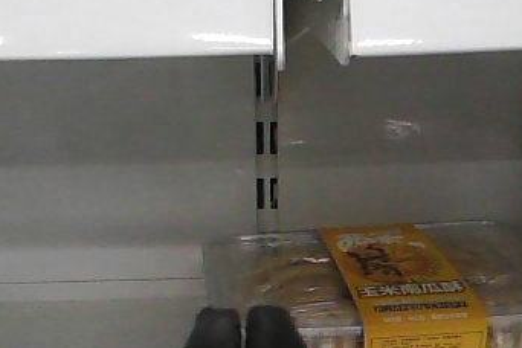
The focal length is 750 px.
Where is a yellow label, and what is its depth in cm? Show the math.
Location: (426, 321)
Edges: (364, 333), (482, 307)
Apparent span = sqrt((482 - 364)**2 + (333 - 307)**2) = 121 px
Physical span ~ 7.2 cm
Distance from the camera = focal length * physical span / apparent span = 750 * 7.2 / 121 = 44.6 cm
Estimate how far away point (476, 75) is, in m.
0.60
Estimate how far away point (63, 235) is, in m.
0.65
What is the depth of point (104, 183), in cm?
63.0
